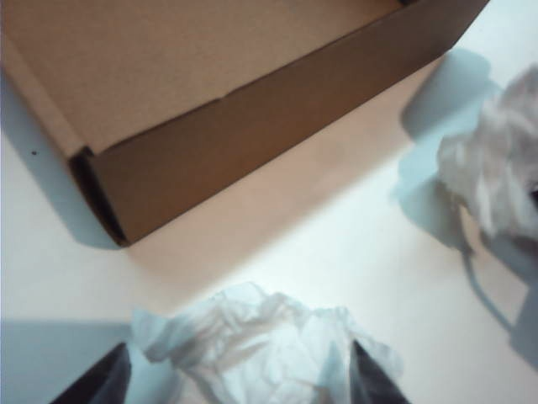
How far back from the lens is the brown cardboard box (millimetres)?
161 mm
